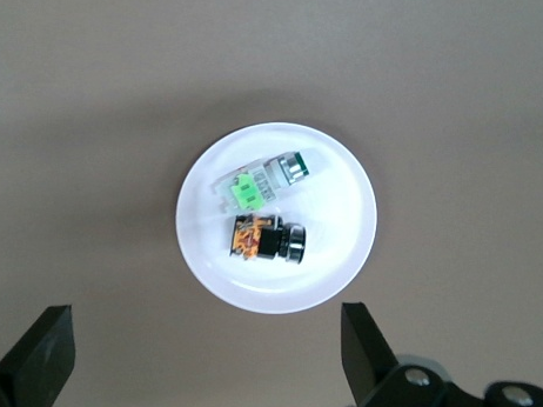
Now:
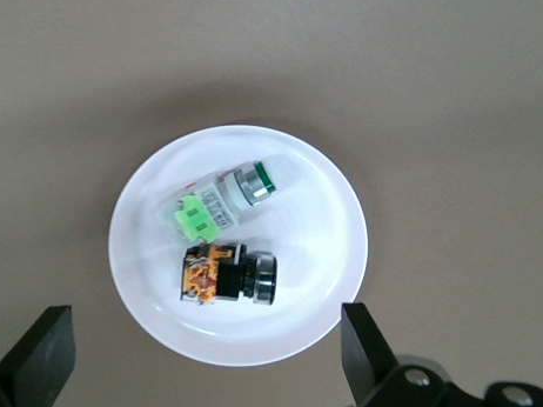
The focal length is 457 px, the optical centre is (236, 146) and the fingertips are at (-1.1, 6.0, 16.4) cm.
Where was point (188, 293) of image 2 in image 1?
[236, 251]
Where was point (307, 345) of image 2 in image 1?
[326, 297]
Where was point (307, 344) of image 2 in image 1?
[326, 297]
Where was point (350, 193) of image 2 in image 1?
[366, 180]
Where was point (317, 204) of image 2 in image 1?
[339, 187]
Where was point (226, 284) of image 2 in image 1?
[266, 245]
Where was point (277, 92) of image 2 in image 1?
[314, 99]
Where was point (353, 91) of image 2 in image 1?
[372, 102]
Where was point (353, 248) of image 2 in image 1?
[364, 224]
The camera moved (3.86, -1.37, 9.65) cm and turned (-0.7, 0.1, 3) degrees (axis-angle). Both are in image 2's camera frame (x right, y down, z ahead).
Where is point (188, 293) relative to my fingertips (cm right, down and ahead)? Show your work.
Same point in image 1: (236, 251)
Lens distortion: small
Corrected for the turn = (236, 251) rotated by (0.7, -0.1, -3) degrees = (241, 245)
Disparity in x = 241 - 188 = 53 px
Pixels from centre = 241 - 236 = 5 px
Depth = (focal length · move right - pixels from centre · move ahead) / disparity = (457 · 3.86 - 5 · 9.65) / 53 = (1764.02 - 48.25) / 53 = 1715.77 / 53 = 32.4 cm
Right of the camera = (x - centre x) · depth / focal length = (188 - 236) · 32.4 / 457 = -3.4 cm
Down from the camera = (y - centre y) · depth / focal length = (293 - 146) · 32.4 / 457 = 10.4 cm
Offset = (right, down, depth) - fingertips = (-3.4, 10.4, 32.4) - (-1.1, 6.0, 16.4) = (-2.3, 4.4, 16.0) cm
Is that point where the fingertips would close? no
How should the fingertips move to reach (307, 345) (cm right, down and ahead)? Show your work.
Same point in image 1: (326, 297)
Lens distortion: small
Corrected for the turn = (326, 297) rotated by (0.7, -0.1, -3) degrees = (332, 286)
Disparity in y = 286 - 345 = -59 px
Pixels from centre = 286 - 146 = 140 px
Depth = (focal length · move down - pixels from centre · move ahead) / disparity = (457 · (-1.37) - 140 · 9.65) / (-59) = (-626.09 - 1351) / (-59) = -1977.09 / (-59) = 33.5 cm
Right of the camera = (x - centre x) · depth / focal length = (307 - 236) · 33.5 / 457 = 5.2 cm
Down from the camera = (y - centre y) · depth / focal length = (345 - 146) · 33.5 / 457 = 14.6 cm
Offset = (right, down, depth) - fingertips = (5.2, 14.6, 33.5) - (-1.1, 6.0, 16.4) = (6.3, 8.6, 17.1) cm
Is that point where the fingertips would close? no
